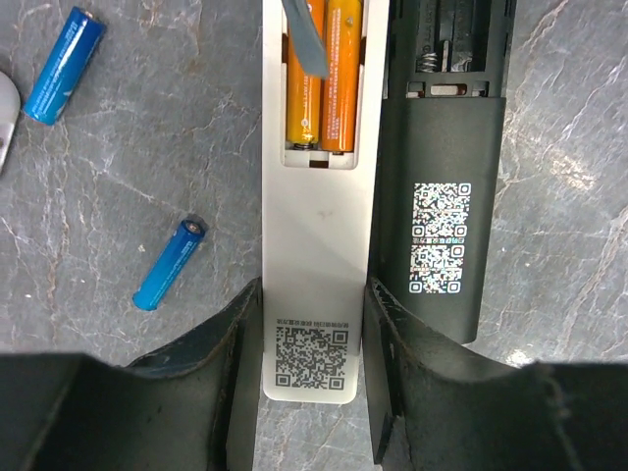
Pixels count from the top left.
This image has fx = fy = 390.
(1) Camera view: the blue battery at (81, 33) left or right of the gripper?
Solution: left
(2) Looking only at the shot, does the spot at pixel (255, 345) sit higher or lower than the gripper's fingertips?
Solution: lower
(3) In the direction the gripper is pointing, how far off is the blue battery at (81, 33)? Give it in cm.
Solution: 5.3 centimeters
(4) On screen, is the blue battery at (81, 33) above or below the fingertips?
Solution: above
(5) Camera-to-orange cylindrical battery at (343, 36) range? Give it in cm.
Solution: 11.0 centimeters
